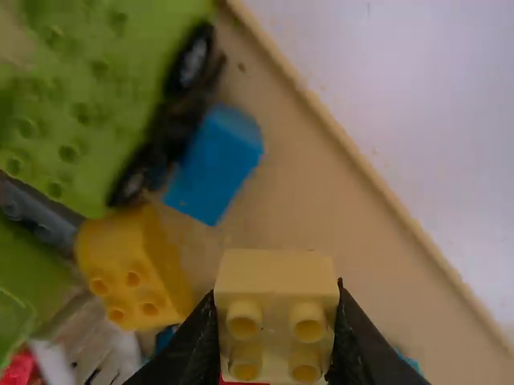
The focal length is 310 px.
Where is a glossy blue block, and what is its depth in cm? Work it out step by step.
Location: (226, 150)
Edge pixels: (188, 149), (243, 179)
Size in pixels = sqrt((243 - 188)**2 + (179 - 149)**2) = 63 px
Real size ~ 1.9 cm
Depth = focal length * real size / size in pixels = 310 * 1.9 / 63 = 9.3 cm
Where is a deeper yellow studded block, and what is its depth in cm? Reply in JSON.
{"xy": [127, 257], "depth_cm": 12.9}
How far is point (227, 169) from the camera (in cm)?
9.7
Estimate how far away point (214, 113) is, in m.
0.096
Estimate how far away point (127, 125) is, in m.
0.107
